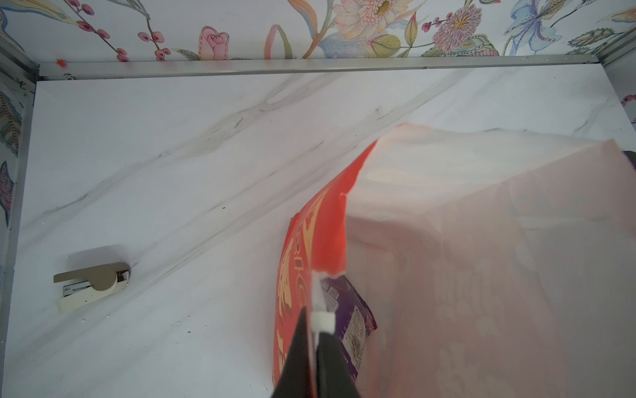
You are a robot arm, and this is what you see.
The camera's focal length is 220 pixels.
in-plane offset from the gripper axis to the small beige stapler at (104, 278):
0.23 m to the left, 0.10 m down
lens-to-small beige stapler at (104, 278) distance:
0.25 m
